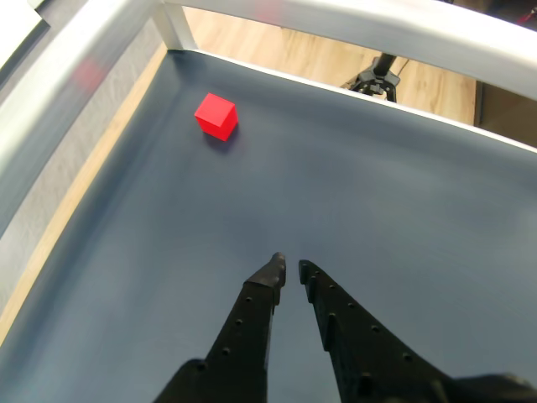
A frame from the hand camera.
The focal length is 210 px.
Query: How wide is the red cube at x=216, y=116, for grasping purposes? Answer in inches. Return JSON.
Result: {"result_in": 1.6}
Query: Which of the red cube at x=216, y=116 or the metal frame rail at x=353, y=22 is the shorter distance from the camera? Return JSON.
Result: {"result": "metal frame rail"}
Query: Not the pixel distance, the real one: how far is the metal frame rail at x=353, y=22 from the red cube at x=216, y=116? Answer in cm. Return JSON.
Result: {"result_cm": 13.6}
